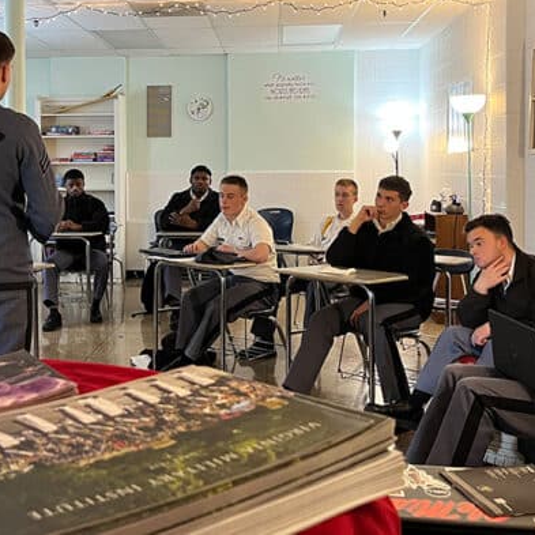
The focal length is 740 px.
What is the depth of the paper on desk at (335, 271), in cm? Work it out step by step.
Edges: (318, 268), (356, 272)
Actual size ~ 19.7 cm
Size in the image = sqrt((356 - 318)**2 + (272 - 268)**2) = 38 px
Depth = focal length * actual size / size in the image = 740 * 19.7 / 38 = 383.6 cm
